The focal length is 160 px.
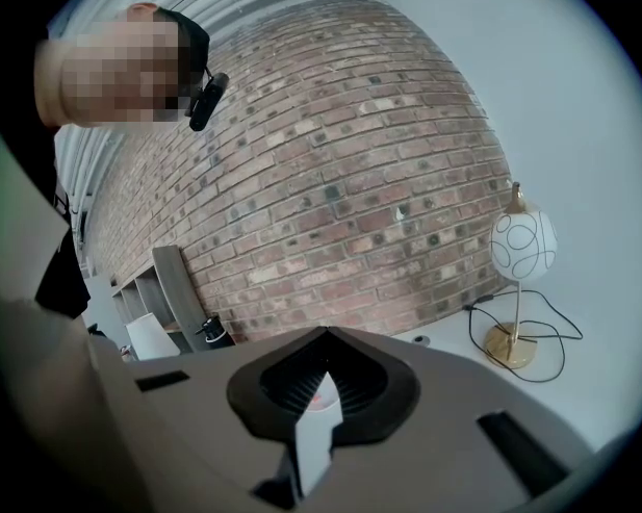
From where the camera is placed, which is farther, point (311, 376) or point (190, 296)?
point (190, 296)

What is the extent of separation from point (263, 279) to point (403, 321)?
506 millimetres

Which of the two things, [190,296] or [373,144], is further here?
[190,296]

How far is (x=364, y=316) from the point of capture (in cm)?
50.6

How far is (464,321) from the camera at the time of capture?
15.77 inches

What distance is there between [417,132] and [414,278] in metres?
0.47

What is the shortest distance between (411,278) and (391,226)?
0.18 m

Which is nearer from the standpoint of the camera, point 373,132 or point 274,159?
point 373,132

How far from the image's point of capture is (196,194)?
20.20 inches

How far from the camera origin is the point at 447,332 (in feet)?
1.32

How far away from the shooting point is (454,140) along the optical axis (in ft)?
1.15

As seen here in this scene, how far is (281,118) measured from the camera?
0.42 metres

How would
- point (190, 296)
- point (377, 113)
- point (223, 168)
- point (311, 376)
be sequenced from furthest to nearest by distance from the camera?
point (190, 296) → point (223, 168) → point (377, 113) → point (311, 376)

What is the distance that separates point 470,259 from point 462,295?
13.1 cm

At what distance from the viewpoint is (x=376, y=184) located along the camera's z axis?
42.3cm

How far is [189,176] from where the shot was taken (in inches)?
19.83

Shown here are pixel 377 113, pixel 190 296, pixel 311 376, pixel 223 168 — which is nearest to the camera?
pixel 311 376

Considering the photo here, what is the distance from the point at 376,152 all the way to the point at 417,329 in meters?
0.60

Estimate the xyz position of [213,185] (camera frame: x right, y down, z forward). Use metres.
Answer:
(-0.401, -0.260, 0.495)

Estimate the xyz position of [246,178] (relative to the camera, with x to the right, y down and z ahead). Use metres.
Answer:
(-0.255, -0.262, 0.474)

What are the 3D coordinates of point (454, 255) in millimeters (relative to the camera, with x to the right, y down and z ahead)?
(437, -1, 425)

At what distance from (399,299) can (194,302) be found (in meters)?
0.81

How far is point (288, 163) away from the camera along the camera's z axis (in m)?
0.45
